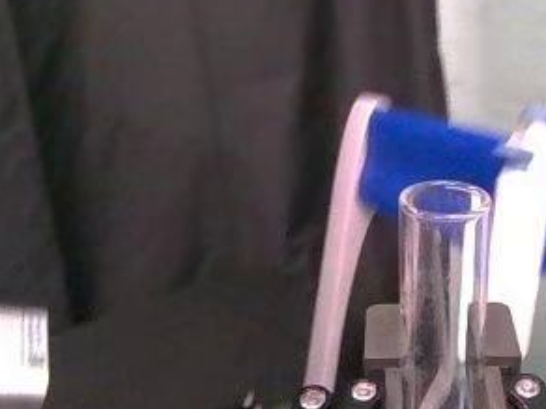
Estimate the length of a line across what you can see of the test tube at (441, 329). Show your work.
True span ≈ 1.6 cm
Endpoints: (402, 329), (483, 329)
Apparent span = 483 − 402 = 81 px
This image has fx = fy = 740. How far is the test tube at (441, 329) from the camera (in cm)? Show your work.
Distance from the camera = focal length × true span / apparent span = 740 × 1.6 / 81 = 14.6 cm
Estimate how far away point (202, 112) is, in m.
0.809
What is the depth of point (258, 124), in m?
0.848
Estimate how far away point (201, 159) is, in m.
0.820
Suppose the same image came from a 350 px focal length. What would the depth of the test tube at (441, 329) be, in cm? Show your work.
Distance from the camera = focal length × true span / apparent span = 350 × 1.6 / 81 = 6.9 cm
